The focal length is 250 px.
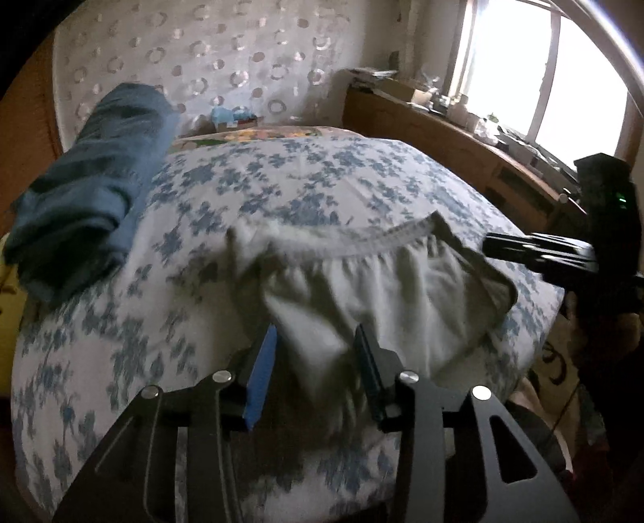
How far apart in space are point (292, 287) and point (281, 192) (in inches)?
6.07

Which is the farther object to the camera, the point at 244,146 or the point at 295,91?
the point at 295,91

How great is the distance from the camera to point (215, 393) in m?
0.067

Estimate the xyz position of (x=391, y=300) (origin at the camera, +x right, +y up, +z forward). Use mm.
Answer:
(48, -18, 155)

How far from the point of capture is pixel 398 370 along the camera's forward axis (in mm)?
83

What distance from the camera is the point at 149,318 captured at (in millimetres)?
148

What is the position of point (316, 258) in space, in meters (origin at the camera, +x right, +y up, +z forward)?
(0.000, 0.009, 0.160)

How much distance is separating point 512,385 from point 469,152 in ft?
4.712

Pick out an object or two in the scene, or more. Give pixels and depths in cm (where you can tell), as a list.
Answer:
- cluttered wooden shelf (455,133): 114.0 cm
- folded blue garment (93,189)
- bright window (543,68)
- blue-flowered bedspread (250,189): 26.1 cm
- patterned headboard (209,60)

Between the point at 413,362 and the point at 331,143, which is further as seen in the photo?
the point at 331,143

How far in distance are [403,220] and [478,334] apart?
0.493 ft

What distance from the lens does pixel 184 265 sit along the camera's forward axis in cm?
18.4

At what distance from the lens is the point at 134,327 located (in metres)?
0.140

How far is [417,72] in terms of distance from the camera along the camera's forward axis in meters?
1.417

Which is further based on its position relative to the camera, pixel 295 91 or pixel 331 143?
pixel 295 91

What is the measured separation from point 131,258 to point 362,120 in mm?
2109

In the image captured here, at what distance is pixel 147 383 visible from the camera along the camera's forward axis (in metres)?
0.117

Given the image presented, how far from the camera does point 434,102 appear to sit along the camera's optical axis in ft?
4.562
